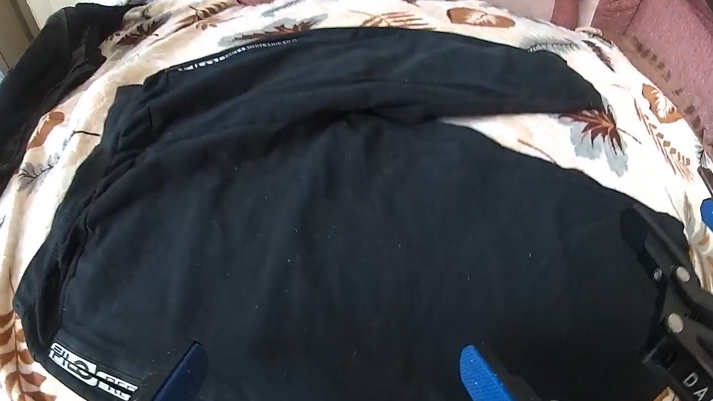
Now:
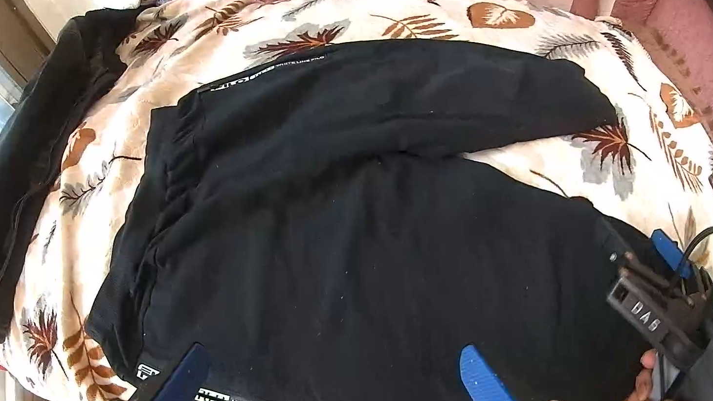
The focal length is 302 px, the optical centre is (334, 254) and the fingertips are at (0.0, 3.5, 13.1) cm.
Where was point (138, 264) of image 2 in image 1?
[68, 231]
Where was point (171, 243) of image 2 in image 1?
[103, 206]
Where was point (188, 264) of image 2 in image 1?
[117, 230]
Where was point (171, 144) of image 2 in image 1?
[129, 116]
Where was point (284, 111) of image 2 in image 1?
[249, 82]
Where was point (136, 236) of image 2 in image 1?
[74, 203]
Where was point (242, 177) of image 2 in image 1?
[193, 137]
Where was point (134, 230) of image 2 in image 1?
[73, 198]
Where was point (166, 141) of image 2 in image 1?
[124, 114]
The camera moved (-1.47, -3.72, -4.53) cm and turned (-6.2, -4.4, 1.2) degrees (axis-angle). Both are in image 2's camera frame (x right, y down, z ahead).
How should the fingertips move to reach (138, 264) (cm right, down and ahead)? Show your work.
Same point in image 1: (68, 231)
Lens distortion: too large to triangulate
Depth ≈ 20.5 cm
Right of the camera ≈ -15.7 cm
Down from the camera ≈ 0.8 cm
From the fingertips = (right, down, depth) − fingertips = (-15.7, 0.8, 20.5) − (0.0, 3.5, 13.1) = (-15.7, -2.7, 7.4) cm
Between the fingers? no
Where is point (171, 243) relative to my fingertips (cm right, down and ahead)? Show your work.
Same point in image 1: (103, 206)
Lens distortion: too large to triangulate
Depth ≈ 20.7 cm
Right of the camera ≈ -12.5 cm
Down from the camera ≈ -0.9 cm
From the fingertips = (right, down, depth) − fingertips = (-12.5, -0.9, 20.7) − (0.0, 3.5, 13.1) = (-12.5, -4.4, 7.6) cm
Between the fingers? no
